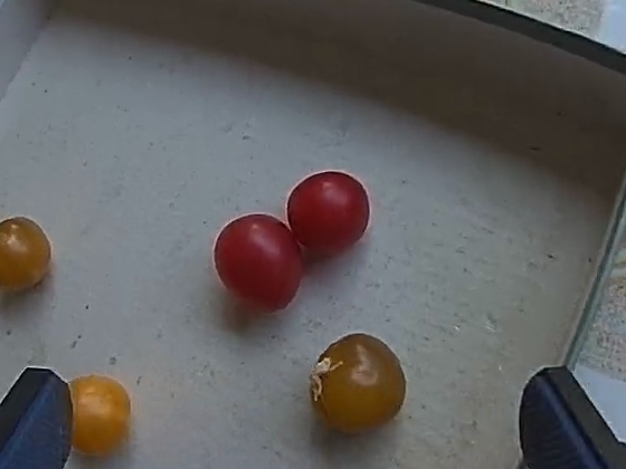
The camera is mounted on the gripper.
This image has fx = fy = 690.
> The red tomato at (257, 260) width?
2.4 centimetres.
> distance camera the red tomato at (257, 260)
16.3 centimetres.
